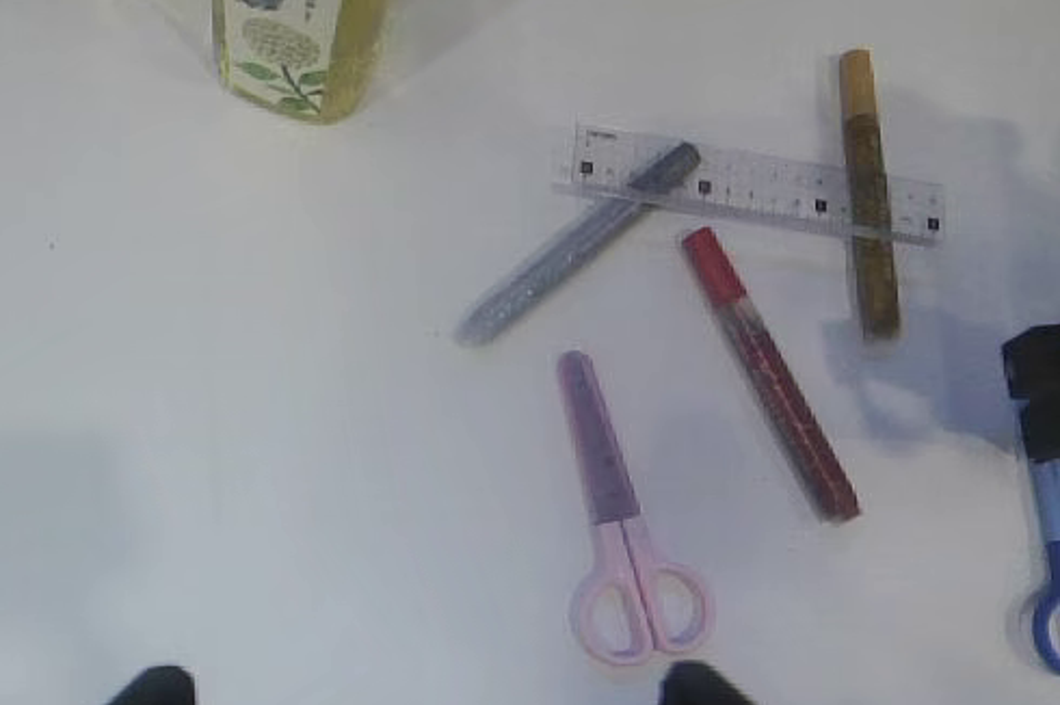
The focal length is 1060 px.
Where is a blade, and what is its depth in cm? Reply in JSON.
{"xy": [611, 494], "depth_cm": 40.7}
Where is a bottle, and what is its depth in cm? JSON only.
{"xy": [299, 37], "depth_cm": 37.2}
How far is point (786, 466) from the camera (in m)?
0.425
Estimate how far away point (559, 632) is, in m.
0.397
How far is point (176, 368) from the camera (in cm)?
39.8
